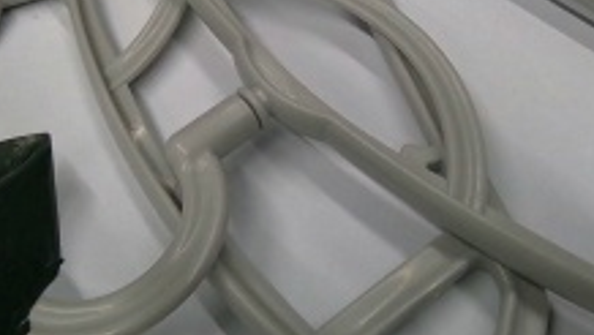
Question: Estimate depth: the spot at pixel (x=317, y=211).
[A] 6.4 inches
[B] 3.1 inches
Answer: [A] 6.4 inches

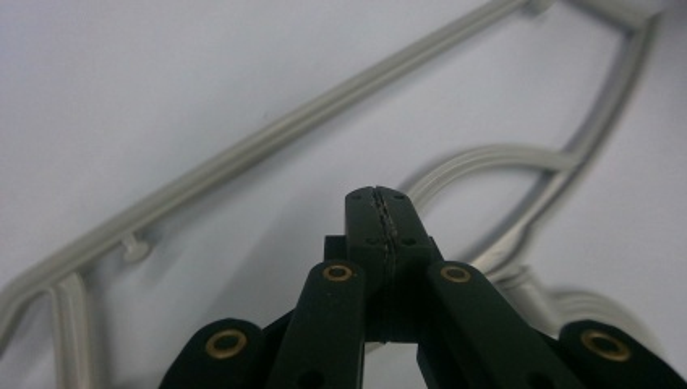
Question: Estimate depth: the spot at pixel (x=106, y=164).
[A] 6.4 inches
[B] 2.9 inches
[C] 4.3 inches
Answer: [A] 6.4 inches

